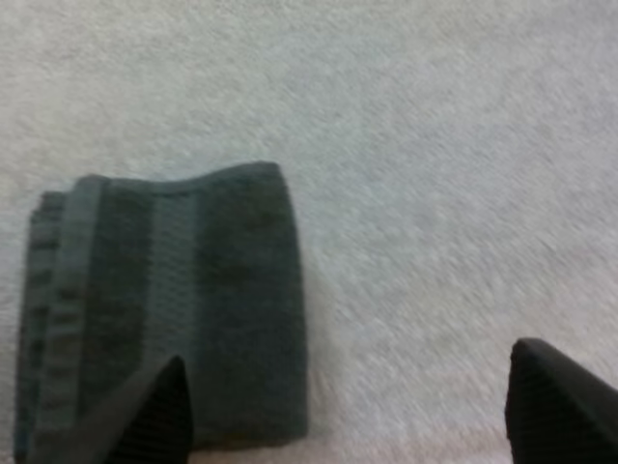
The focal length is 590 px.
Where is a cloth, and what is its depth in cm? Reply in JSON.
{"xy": [161, 270], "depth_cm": 31.6}
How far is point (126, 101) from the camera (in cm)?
37.8
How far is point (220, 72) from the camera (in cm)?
38.7
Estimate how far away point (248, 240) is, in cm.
31.2
